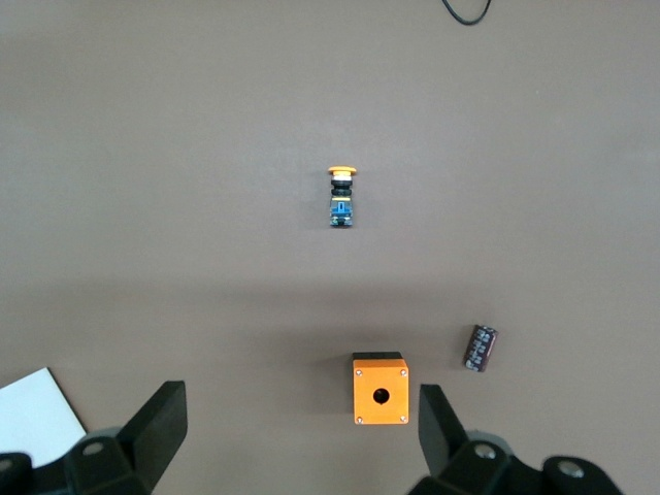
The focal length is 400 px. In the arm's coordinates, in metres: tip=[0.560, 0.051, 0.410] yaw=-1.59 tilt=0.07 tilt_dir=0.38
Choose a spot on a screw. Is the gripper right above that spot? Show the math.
Screw: pixel (569, 468)
Where the gripper would land: (330, 276)
Error right in the picture ~ 0.069 m
Error up in the picture ~ 0.009 m, after correcting for the viewing angle (in raw pixels, the point is below the landing spot)
Picture right, in the arm's axes = (cos(yaw), sin(yaw)) = (cos(-1.59), sin(-1.59)) = (-0.019, -1.000)
Picture up, in the arm's axes = (-sin(yaw), cos(yaw)) = (1.000, -0.019)
Move = error right * picture right + error up * picture up = 0.069 * (-0.019, -1.000) + 0.009 * (1.000, -0.019) = (0.008, -0.069) m
New position = tip + move = (0.560, 0.051) + (0.008, -0.069) = (0.568, -0.018) m
Length of the move = sqrt(0.008**2 + (-0.069)**2) = 0.069 m
Lined up (within 0.02 m)? 0.069 >= 0.02, so no
